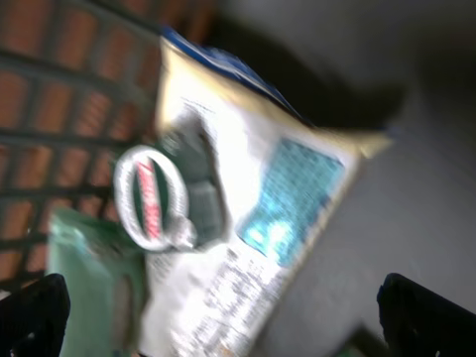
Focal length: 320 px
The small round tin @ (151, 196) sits 9.8 cm from the gripper's fingertips.
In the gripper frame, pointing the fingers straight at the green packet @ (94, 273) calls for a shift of 7.5 cm left and 6.3 cm down.
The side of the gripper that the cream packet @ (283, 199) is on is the right.
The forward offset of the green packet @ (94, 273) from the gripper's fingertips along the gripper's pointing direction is 7.7 cm.
